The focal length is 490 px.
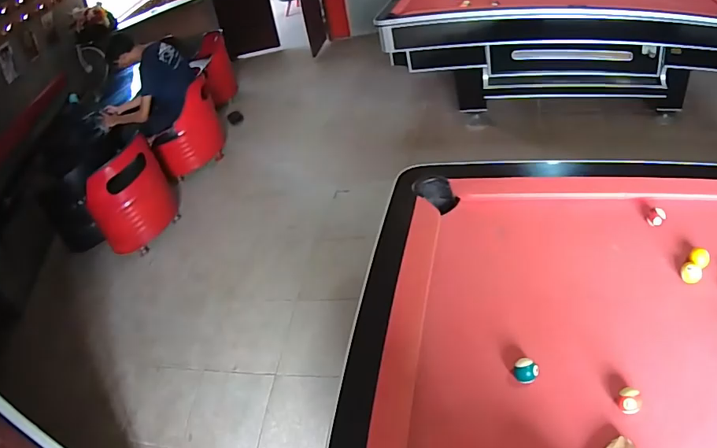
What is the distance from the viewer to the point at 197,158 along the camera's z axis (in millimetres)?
3210

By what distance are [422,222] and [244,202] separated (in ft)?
6.05

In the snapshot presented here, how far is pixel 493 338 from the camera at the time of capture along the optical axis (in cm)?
87.4

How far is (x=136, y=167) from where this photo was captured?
8.555ft

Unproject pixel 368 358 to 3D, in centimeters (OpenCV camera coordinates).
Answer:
(1.3, 24.5, 87.9)

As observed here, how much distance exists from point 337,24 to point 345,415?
406.1 centimetres

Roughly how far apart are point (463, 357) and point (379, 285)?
0.800 feet

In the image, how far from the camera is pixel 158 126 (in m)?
2.88

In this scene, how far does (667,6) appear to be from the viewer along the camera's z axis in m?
1.96

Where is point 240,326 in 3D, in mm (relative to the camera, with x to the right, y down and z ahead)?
(-553, 433, 2115)

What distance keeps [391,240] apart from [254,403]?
42.05 inches

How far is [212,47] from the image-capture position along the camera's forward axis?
11.982 ft

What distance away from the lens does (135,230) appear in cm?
261.7

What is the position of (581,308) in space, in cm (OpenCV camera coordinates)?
(43.2, 16.5, 86.2)

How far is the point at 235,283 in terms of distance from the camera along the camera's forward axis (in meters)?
2.34

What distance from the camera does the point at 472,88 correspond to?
8.312ft

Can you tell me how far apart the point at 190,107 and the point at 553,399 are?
2.88m
